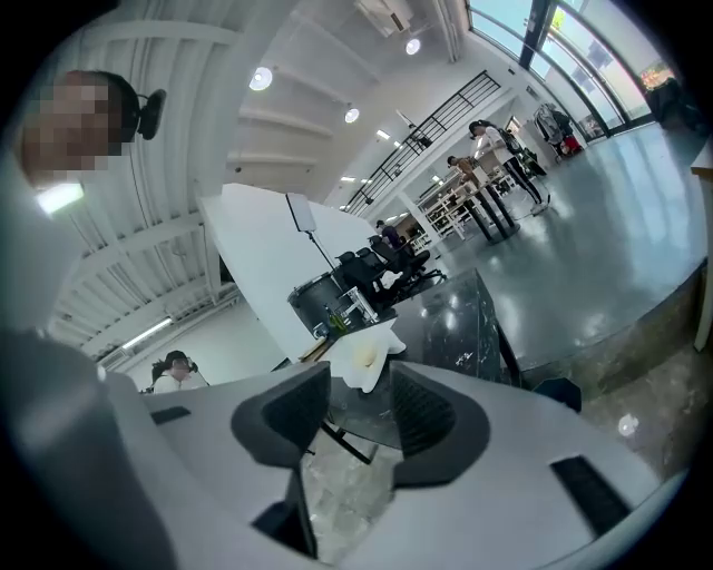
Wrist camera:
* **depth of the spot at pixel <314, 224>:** 1.77 m.
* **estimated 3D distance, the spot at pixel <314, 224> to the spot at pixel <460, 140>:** 6.10 m.
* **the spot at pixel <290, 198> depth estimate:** 1.51 m.
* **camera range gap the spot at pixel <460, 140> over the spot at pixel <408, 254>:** 1.63 m.
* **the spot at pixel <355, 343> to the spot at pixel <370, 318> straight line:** 0.17 m.
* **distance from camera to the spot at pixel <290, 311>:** 1.70 m.
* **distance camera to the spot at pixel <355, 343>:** 0.70 m.
